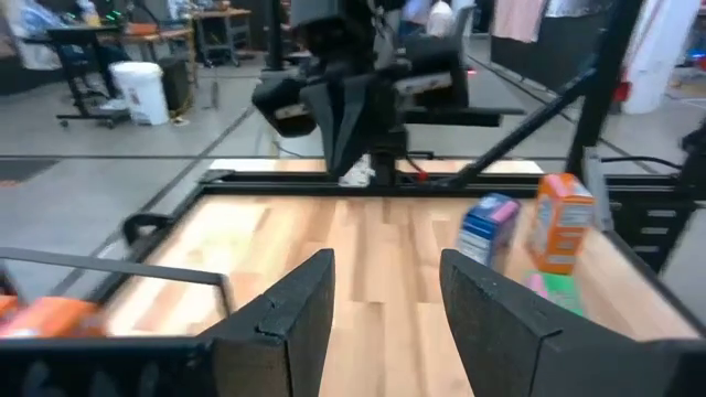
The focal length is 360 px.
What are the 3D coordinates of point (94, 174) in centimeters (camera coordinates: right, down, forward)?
(-207.0, -21.4, 279.6)

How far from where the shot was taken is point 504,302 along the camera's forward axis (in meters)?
0.070

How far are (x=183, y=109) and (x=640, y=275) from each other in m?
4.584

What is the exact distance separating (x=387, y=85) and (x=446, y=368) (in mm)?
295

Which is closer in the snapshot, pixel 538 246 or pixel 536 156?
pixel 538 246

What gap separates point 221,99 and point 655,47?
4910mm

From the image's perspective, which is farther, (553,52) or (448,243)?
(553,52)

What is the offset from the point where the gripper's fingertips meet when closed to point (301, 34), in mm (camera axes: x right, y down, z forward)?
(-52, -149, 166)

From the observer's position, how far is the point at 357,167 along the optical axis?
764mm

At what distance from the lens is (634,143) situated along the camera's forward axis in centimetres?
325.1

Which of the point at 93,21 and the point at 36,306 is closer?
the point at 36,306

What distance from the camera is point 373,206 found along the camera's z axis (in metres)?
0.674

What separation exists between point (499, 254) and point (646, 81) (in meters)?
4.581

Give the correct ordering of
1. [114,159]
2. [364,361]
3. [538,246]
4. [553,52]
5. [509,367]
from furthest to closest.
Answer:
[553,52] > [114,159] > [538,246] > [364,361] > [509,367]

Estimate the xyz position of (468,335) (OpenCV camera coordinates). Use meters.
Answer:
(0.027, 0.032, 0.086)

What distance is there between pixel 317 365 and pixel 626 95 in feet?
16.067

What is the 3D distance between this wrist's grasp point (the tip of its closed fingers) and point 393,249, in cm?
45.4

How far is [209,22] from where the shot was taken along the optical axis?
531.5 cm

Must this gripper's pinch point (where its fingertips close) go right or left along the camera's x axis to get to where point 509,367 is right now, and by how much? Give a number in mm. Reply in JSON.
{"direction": "right", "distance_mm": 19}

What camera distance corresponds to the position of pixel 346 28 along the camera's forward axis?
0.267 m

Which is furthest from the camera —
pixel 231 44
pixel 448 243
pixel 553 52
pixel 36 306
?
pixel 231 44

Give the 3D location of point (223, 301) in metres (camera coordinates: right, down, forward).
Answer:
(-0.093, 0.070, 0.249)

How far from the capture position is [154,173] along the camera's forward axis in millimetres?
2821

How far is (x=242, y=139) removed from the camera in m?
3.421

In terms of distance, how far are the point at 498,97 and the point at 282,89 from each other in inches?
38.69

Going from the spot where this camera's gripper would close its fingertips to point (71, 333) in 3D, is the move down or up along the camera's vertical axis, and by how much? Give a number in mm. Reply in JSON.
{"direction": "down", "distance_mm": 66}

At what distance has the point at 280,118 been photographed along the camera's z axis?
13.59 inches
